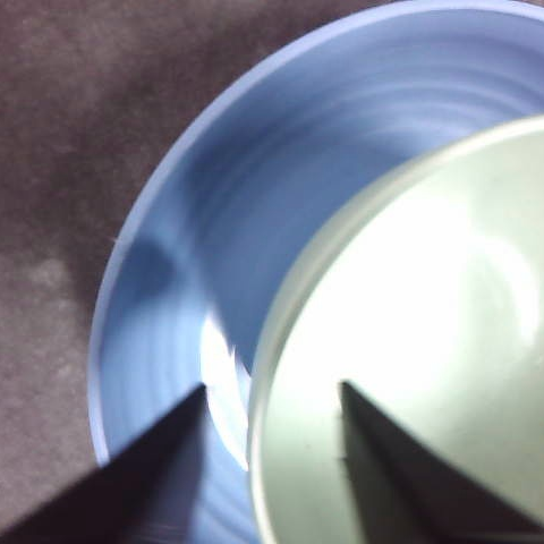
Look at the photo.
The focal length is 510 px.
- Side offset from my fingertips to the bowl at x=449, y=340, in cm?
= 5.5 to the right
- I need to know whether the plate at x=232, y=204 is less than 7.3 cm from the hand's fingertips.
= Yes
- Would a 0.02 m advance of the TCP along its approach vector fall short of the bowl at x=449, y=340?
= Yes
